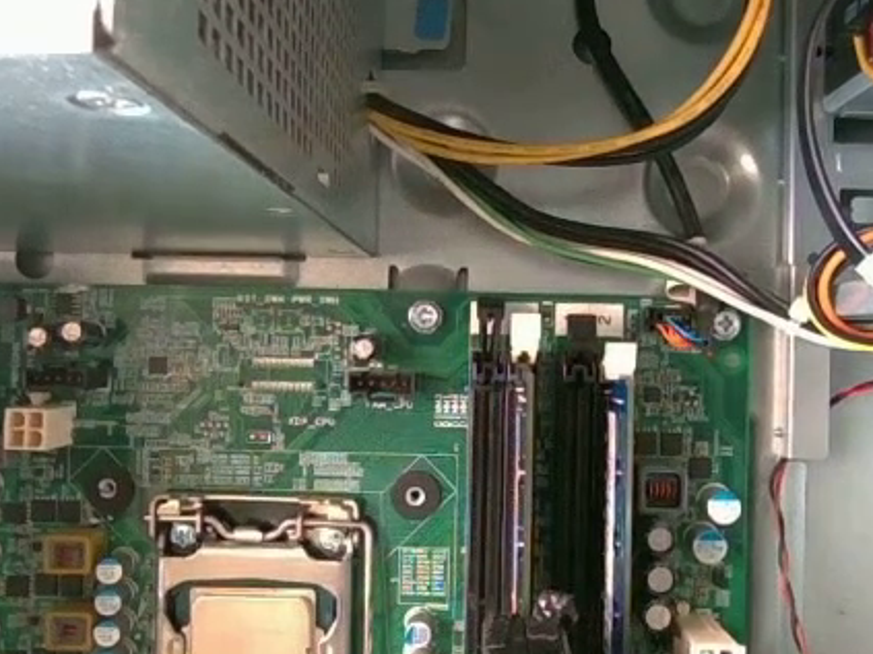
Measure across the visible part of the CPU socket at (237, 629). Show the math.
Actual span ≈ 5.1 cm
Endpoints: (156, 632), (371, 626)
Span in the image = √((371 - 156)² + (632 - 626)²) = 215 px
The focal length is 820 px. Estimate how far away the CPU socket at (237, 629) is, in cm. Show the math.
Distance = focal length · actual span / span in the image = 820 · 5.1 / 215 = 19.5 cm
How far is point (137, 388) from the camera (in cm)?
19.9
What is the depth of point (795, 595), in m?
0.21
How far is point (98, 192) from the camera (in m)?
0.12
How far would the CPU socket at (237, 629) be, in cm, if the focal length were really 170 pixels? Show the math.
Distance = focal length · actual span / span in the image = 170 · 5.1 / 215 = 4.0 cm
